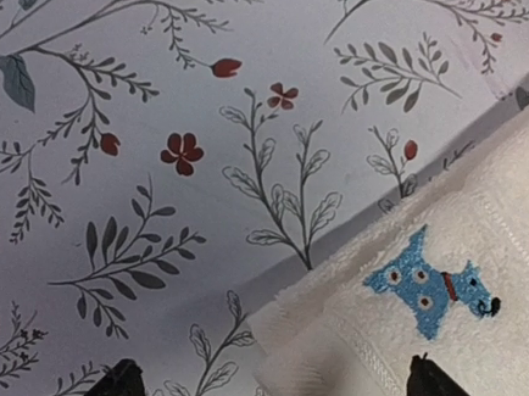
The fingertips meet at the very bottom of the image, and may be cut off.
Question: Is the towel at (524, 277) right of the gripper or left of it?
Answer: My answer: right.

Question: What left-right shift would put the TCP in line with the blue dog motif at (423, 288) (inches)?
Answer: From here, 1.9 inches to the right.

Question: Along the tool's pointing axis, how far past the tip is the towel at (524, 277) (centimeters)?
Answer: 4.3 centimeters more.

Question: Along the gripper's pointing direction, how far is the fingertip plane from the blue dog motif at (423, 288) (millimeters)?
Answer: Roughly 39 millimeters ahead of the tips.

